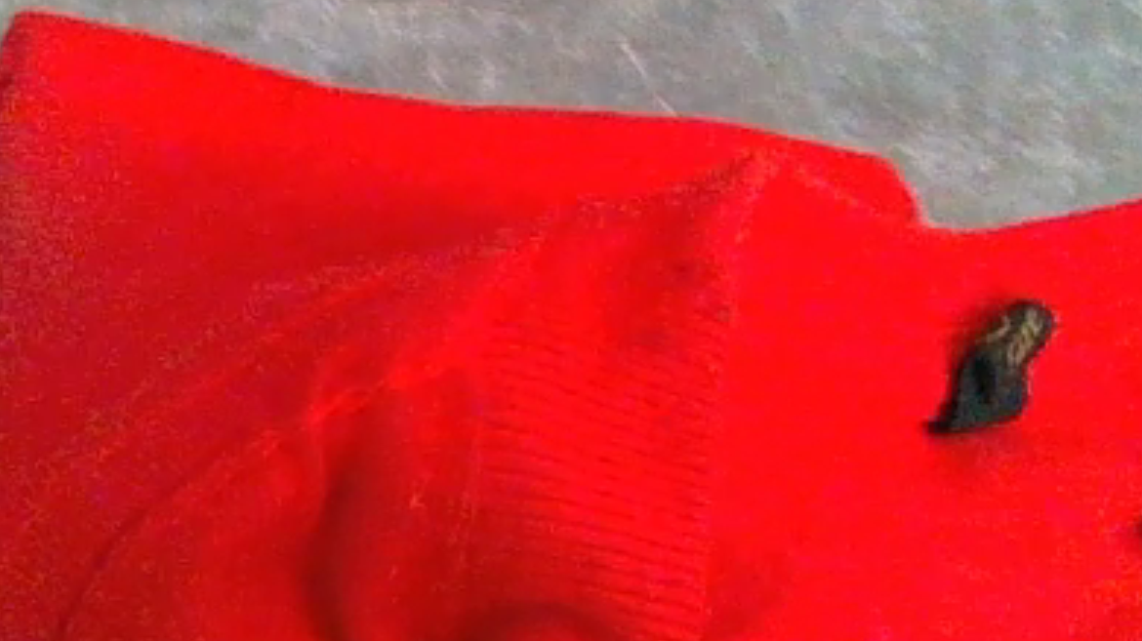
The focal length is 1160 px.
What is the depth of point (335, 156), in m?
0.175
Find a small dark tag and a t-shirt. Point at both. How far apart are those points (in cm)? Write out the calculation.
Small dark tag: pixel (988, 370), depth ≈ 12.8 cm
T-shirt: pixel (490, 557), depth ≈ 7.8 cm
Gap across the image ≈ 5.9 cm
Depth gap = 12.8 - 7.8 = 5.0 cm
Distance = √(gap across the image² + depth gap²) = √(5.9² + 5.0²) = 7.7 cm
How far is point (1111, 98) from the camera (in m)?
0.323
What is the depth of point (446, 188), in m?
0.181
